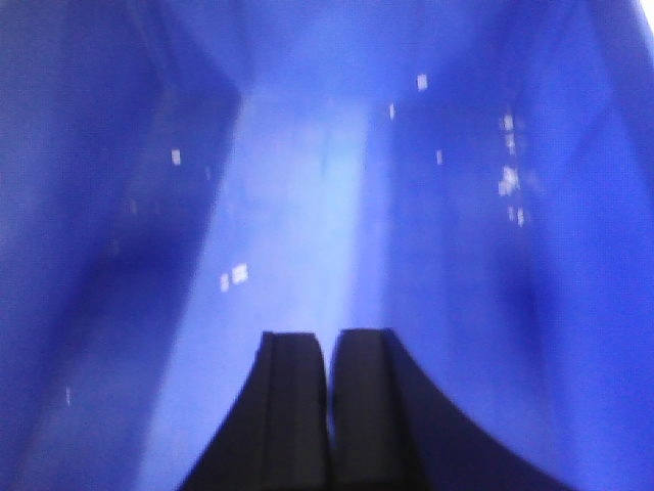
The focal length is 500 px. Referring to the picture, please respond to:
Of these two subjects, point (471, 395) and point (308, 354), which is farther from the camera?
point (471, 395)

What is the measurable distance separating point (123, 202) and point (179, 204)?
4.3 cm

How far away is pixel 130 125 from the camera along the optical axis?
0.399m

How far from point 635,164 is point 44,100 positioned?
31.9 centimetres

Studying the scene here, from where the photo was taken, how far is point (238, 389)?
32.1 cm

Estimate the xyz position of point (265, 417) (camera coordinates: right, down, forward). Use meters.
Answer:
(-0.010, 0.030, 0.083)

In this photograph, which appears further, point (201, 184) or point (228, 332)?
point (201, 184)

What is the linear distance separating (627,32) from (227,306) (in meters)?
0.279

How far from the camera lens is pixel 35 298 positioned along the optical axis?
302 mm

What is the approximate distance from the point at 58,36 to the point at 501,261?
1.053 feet

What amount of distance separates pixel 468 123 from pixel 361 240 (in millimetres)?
150

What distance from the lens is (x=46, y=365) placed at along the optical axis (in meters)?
0.314

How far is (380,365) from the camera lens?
0.098 metres

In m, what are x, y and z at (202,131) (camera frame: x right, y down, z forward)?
(-0.106, -0.084, 0.431)

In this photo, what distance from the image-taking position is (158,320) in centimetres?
33.8

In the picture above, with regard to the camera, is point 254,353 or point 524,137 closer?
point 254,353

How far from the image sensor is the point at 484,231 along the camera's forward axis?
37.5 centimetres

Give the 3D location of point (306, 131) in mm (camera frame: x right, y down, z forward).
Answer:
(-18, -84, 431)

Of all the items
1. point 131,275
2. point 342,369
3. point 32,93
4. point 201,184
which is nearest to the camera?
point 342,369

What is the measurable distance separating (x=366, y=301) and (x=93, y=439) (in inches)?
7.25

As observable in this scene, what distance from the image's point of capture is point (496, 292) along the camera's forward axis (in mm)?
349

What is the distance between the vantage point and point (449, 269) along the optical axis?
1.176 ft

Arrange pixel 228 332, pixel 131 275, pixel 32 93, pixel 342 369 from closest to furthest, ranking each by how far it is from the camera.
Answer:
pixel 342 369, pixel 32 93, pixel 228 332, pixel 131 275
